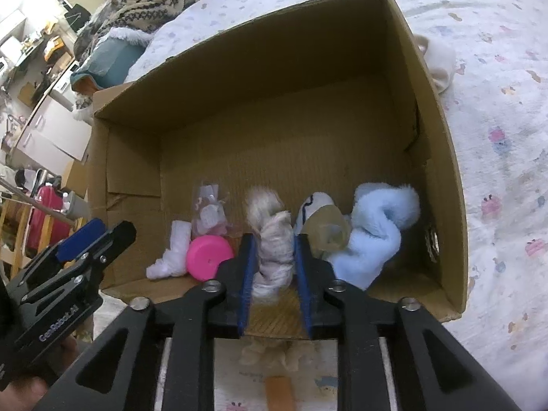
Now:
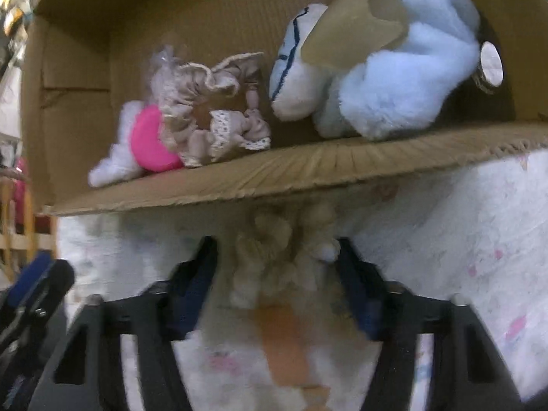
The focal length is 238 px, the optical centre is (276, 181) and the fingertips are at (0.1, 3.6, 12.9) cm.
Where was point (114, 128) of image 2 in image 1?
[164, 230]
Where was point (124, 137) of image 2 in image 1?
[175, 247]
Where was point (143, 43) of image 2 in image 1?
[191, 167]
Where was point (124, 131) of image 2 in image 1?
[175, 242]
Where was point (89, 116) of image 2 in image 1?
[144, 218]
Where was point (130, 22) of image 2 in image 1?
[180, 141]
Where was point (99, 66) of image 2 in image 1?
[152, 175]
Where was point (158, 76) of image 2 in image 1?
[207, 211]
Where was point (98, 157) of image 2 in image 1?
[154, 257]
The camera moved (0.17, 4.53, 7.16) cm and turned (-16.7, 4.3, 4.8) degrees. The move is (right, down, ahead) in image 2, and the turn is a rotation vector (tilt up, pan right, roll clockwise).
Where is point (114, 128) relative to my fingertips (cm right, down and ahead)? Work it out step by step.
Same point in image 1: (164, 230)
Lens distortion: too large to triangulate
Depth ≈ 18.3 cm
Right of the camera ≈ -15.4 cm
Down from the camera ≈ -5.1 cm
From the fingertips = (right, down, depth) − fingertips = (-15.4, -5.1, 18.3) − (0.1, 3.6, 12.9) = (-15.5, -8.7, 5.4) cm
Would the fingertips close on that exact spot? no
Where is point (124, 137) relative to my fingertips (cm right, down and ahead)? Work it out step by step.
Same point in image 1: (175, 247)
Lens distortion: too large to triangulate
Depth ≈ 15.5 cm
Right of the camera ≈ -11.8 cm
Down from the camera ≈ -3.4 cm
From the fingertips = (right, down, depth) − fingertips = (-11.8, -3.4, 15.5) − (0.1, 3.6, 12.9) = (-11.9, -7.0, 2.6) cm
Would the fingertips close on that exact spot? no
